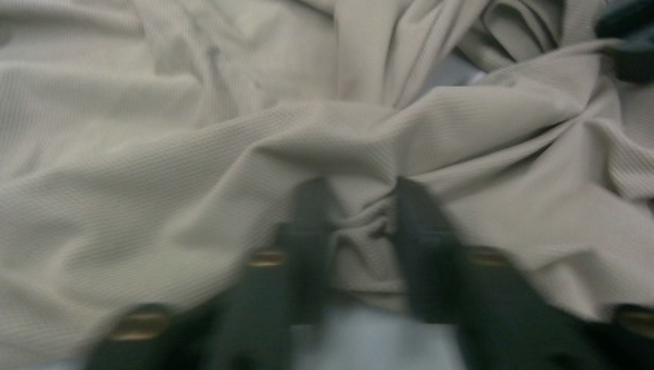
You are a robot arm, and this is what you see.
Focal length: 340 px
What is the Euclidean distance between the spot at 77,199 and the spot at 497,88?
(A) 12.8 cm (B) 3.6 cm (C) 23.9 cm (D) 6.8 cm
(A) 12.8 cm
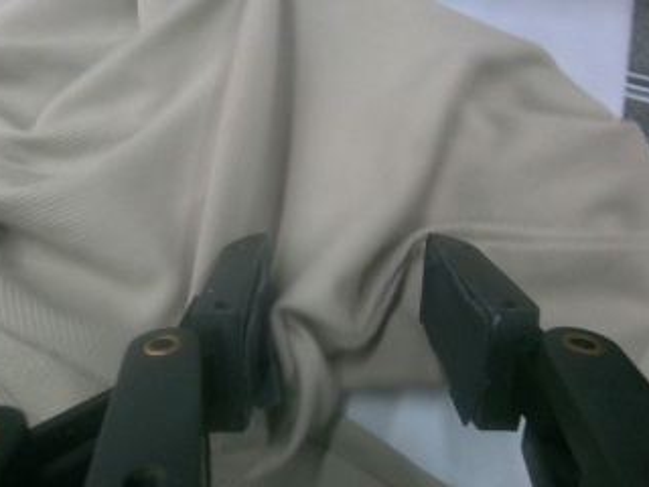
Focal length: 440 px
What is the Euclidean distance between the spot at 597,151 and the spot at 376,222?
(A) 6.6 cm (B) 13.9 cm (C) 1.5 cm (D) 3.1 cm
(A) 6.6 cm
